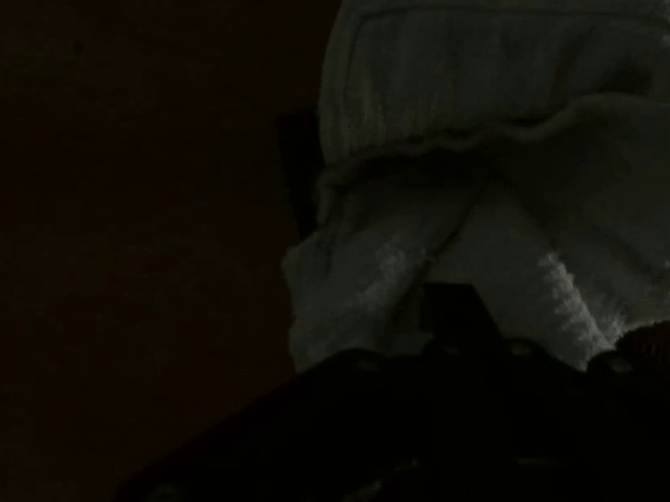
How far does the spot at pixel (x=407, y=123) lie from the point of view of this shot? Reply in plain English.
18.2 centimetres, roughly.
Need depth of the spot at pixel (x=71, y=496) from the camera. Reply in plain English.
Looks like 41.0 centimetres.
Range to the spot at pixel (x=135, y=185)? Reply in plain English.
The depth is 34.5 centimetres.
Compute the norm of the vector from the spot at pixel (x=71, y=496) to the spot at pixel (x=135, y=185). Reply in plain English.
approx 22.2 centimetres
Estimate the distance from the camera to the spot at pixel (x=136, y=343). Reply in plain English.
The spot at pixel (x=136, y=343) sits about 37.3 centimetres away.
